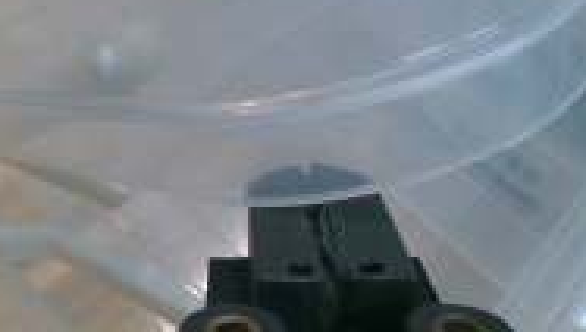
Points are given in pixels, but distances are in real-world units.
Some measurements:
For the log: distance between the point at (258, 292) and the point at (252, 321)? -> I get 0.8 cm.
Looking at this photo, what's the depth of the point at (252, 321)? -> The point at (252, 321) sits about 7.5 cm away.
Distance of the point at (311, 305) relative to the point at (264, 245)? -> I'd say 1.2 cm.
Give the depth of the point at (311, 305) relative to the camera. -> About 8.2 cm from the camera.
